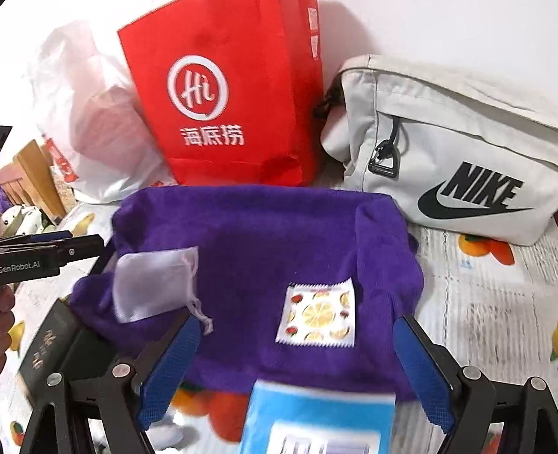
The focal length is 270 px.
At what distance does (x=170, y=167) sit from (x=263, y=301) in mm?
276

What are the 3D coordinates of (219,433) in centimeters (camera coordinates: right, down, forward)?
(-5.3, 16.7, 16.4)

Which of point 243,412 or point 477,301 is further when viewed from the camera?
point 477,301

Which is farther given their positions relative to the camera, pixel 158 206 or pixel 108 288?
pixel 158 206

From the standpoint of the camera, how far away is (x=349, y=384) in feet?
0.482

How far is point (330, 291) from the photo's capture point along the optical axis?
0.755 ft

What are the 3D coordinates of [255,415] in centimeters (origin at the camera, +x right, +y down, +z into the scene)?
(-1.6, 11.1, 12.8)

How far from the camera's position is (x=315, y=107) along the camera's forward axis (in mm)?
302

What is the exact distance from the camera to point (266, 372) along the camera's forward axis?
0.613 feet

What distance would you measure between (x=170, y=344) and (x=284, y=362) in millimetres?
138

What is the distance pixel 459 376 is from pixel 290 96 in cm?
26.4

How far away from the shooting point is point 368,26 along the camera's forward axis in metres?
0.258

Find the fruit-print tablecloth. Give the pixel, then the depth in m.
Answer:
(506, 296), 0.199 m

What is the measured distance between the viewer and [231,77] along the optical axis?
0.805ft

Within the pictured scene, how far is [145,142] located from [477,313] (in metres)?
0.497

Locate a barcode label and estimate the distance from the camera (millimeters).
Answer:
[313,442], 111 millimeters

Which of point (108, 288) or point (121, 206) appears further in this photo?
point (121, 206)

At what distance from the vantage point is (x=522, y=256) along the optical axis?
8.90 inches

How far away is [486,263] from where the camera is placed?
0.230 meters
